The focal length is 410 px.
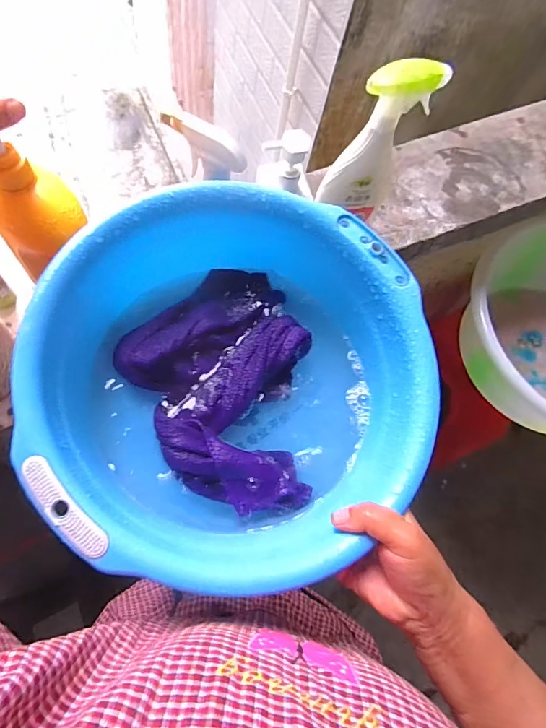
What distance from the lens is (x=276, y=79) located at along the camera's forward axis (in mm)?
2273

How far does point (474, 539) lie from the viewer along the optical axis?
1.285 metres

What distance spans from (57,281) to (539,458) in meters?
1.647

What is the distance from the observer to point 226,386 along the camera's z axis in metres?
0.390

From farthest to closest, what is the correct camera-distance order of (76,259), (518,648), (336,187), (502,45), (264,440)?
(502,45), (518,648), (336,187), (264,440), (76,259)

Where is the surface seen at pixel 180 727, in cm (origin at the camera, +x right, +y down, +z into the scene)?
(-4.5, 17.4, 18.0)

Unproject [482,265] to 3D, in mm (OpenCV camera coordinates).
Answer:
(415, -195, 911)

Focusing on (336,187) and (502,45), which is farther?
(502,45)

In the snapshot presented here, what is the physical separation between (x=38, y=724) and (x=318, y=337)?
368 mm

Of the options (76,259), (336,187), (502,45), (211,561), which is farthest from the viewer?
(502,45)

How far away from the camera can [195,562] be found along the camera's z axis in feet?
0.913

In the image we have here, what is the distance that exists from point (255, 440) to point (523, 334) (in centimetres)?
91.1

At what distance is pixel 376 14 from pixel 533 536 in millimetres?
1864

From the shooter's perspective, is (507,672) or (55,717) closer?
(55,717)

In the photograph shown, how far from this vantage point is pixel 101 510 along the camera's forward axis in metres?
0.274

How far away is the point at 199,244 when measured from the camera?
0.406 meters

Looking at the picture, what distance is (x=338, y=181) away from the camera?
59.0 centimetres

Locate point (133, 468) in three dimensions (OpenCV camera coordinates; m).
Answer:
(-0.132, 0.099, 0.362)

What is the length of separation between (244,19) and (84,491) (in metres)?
2.713

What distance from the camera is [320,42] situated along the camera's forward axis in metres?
1.805

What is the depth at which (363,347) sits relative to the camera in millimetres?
415

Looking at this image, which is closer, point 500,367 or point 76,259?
point 76,259

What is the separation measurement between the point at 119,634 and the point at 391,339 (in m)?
0.316
